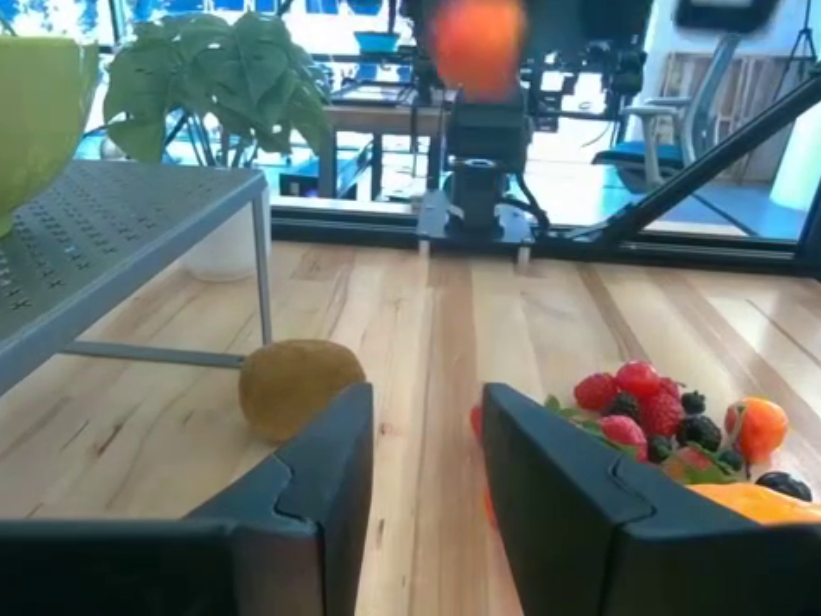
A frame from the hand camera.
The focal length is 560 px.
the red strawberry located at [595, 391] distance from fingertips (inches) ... 10.7
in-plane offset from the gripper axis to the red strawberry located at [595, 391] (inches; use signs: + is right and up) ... [4.7, -4.5]
